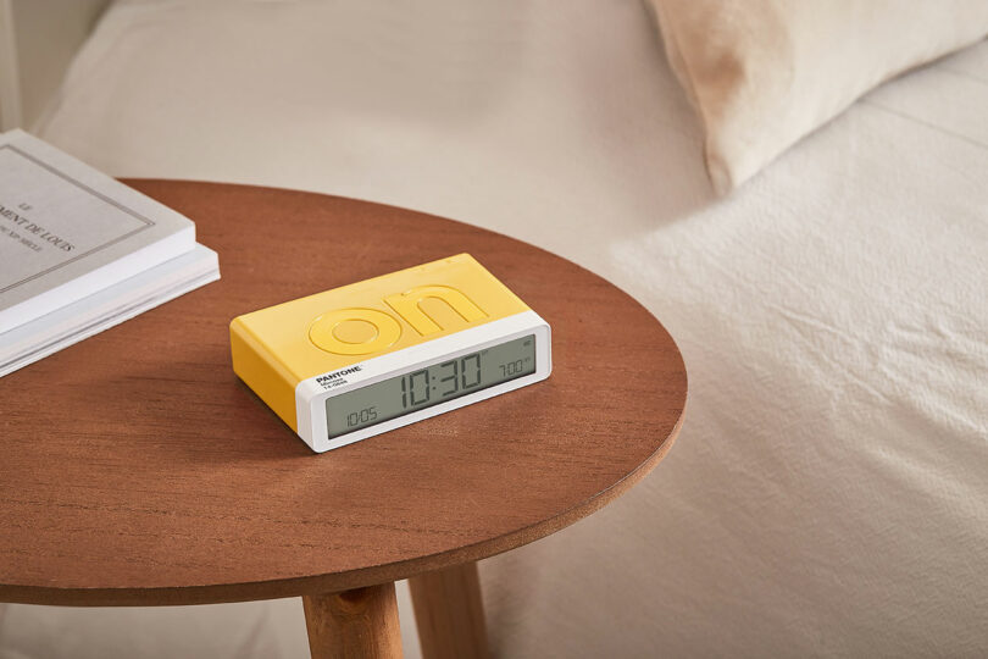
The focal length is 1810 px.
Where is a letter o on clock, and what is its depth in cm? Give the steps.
Pixel: (350, 331)
Edges: (309, 333), (400, 330)
Span in the image = √((400 - 309)² + (333 - 330)²) = 91 px
True span ≈ 3.5 cm
Depth = focal length · true span / span in the image = 1810 · 3.5 / 91 = 69.6 cm
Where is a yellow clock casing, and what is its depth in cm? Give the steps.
Pixel: (377, 339)
Edges: (236, 371), (526, 305)
Span in the image = √((526 - 236)² + (371 - 305)²) = 297 px
True span ≈ 11.4 cm
Depth = focal length · true span / span in the image = 1810 · 11.4 / 297 = 69.5 cm
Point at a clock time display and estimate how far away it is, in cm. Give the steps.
Pixel: (431, 386)
Edges: (326, 420), (533, 352)
Span in the image = √((533 - 326)² + (420 - 352)²) = 218 px
True span ≈ 8.2 cm
Depth = focal length · true span / span in the image = 1810 · 8.2 / 218 = 68.1 cm
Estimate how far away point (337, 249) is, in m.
0.801
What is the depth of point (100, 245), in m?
0.736
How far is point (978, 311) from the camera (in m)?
0.879
